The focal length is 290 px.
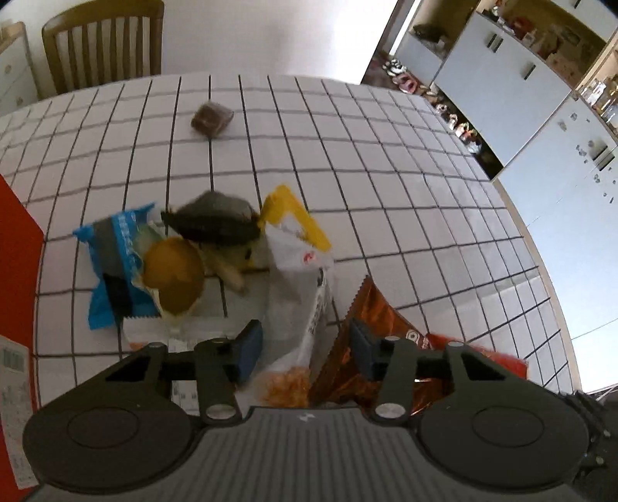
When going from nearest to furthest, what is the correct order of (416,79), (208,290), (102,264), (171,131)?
(102,264), (208,290), (171,131), (416,79)

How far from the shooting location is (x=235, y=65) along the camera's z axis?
0.808 metres

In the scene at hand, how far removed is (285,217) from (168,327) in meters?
0.094

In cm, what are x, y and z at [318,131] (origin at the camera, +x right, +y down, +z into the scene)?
(1.3, -13.1, 28.3)

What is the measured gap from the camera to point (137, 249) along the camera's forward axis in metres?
0.149

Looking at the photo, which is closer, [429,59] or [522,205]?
[522,205]

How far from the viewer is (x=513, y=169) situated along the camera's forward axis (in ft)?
4.723

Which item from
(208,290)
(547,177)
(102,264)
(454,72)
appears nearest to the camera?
(102,264)

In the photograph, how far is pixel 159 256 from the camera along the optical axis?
140mm

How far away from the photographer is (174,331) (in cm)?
14.0

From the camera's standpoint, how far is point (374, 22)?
0.750 meters

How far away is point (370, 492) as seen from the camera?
36mm

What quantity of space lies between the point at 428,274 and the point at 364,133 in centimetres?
17.3

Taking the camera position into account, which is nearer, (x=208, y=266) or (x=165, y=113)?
(x=208, y=266)

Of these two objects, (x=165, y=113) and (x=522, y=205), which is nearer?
(x=165, y=113)

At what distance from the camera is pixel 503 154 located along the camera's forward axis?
149.2 cm

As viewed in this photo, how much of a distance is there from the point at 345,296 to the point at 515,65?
203.7 cm

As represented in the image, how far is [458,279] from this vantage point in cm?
24.0

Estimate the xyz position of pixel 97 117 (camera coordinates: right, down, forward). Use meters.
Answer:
(-0.224, -0.150, 0.223)

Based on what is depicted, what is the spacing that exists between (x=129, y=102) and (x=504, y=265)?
45.4 cm

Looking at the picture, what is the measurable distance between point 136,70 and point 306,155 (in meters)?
0.767

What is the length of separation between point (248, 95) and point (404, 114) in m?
0.215

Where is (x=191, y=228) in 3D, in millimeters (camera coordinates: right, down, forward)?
(-65, -16, 155)
